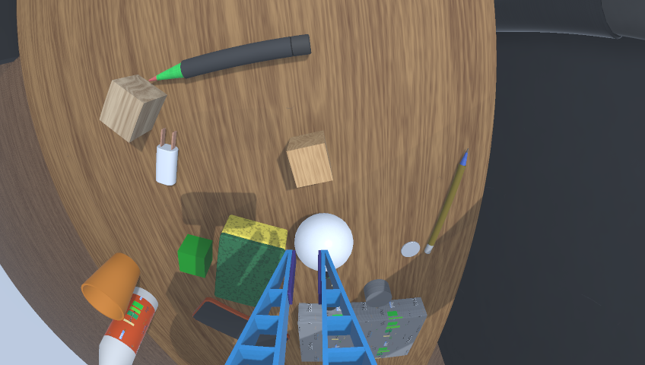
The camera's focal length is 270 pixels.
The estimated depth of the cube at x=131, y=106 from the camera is 178 millimetres.
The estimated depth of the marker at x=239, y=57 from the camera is 189 millimetres.
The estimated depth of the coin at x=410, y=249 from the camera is 299 millimetres.
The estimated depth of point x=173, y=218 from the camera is 275 millimetres.
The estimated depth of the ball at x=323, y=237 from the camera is 230 millimetres.
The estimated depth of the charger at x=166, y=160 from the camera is 227 millimetres.
